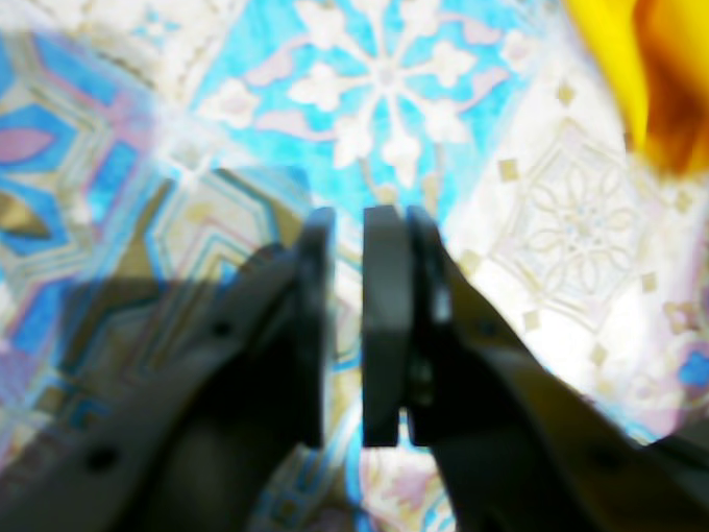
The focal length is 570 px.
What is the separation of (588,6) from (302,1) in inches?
3.84

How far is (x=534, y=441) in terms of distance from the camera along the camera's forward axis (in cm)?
6.6

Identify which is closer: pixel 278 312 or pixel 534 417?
pixel 534 417

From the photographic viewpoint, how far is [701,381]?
21.8cm

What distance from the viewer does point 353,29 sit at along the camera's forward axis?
16.9 cm

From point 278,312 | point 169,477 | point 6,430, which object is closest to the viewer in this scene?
point 169,477

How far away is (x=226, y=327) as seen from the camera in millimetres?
90

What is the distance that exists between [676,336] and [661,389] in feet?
0.07

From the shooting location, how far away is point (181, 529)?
0.07 metres

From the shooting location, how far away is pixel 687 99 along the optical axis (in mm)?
198

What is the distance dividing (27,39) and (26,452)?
0.353 ft

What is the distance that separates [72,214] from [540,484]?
135 mm

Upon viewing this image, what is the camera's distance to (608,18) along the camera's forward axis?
19.3 cm

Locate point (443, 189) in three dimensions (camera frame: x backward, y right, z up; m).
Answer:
(-0.182, 0.029, 0.024)

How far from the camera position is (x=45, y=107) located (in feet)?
0.49

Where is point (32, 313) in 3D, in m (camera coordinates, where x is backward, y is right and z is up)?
(-0.151, -0.085, -0.013)

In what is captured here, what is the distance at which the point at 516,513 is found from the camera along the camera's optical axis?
0.232 feet

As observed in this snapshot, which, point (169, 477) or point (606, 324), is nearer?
point (169, 477)

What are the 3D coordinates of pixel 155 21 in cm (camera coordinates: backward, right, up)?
(-15.4, -5.3, 6.5)

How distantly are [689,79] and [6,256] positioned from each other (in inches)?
8.73

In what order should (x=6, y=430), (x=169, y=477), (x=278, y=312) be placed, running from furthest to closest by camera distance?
(x=6, y=430) > (x=278, y=312) > (x=169, y=477)
